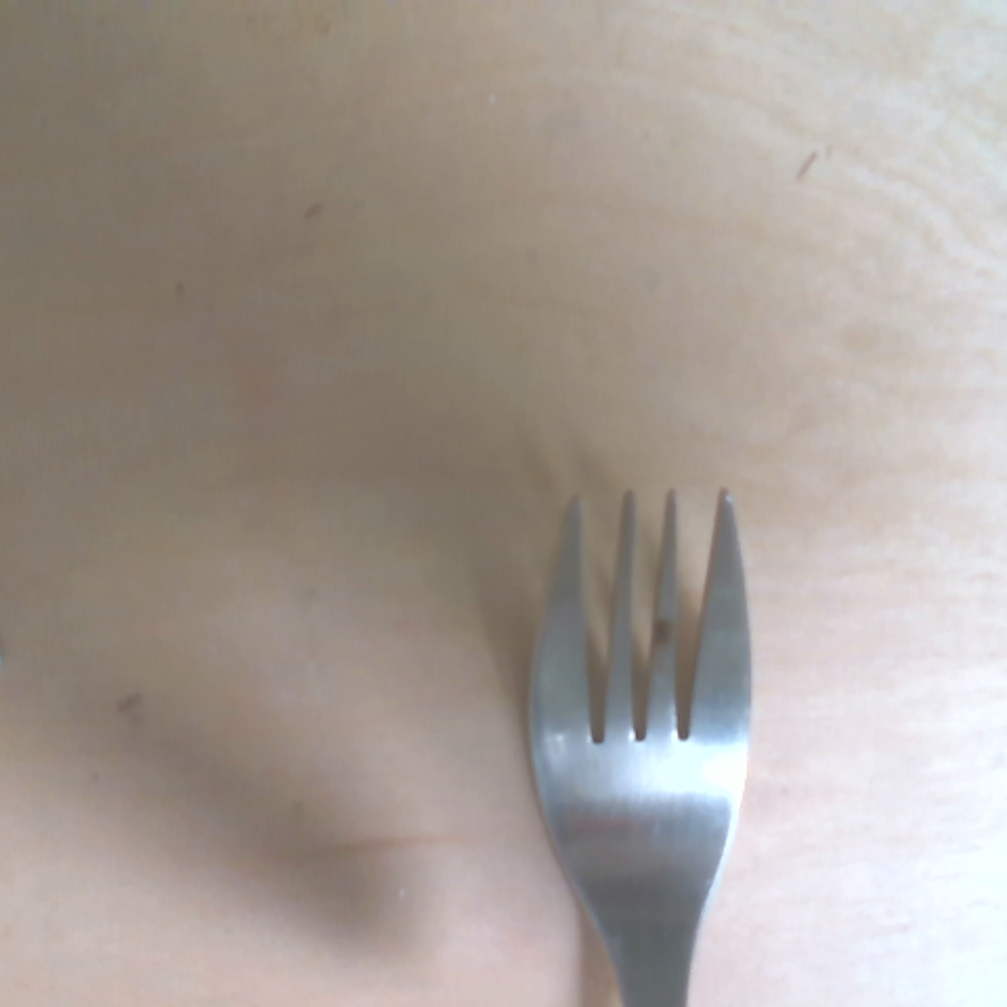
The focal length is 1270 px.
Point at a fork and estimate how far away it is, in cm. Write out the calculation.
Location: (640, 802)
Endpoints: (531, 750), (745, 750)
Span in pixels = 745 − 531 = 214 px
Actual span ≈ 2.7 cm
Depth = focal length × actual span ÷ span in pixels = 1270 × 2.7 ÷ 214 = 16.0 cm
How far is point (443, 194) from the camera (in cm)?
16.1
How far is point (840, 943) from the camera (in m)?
0.169
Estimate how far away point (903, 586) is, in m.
0.164
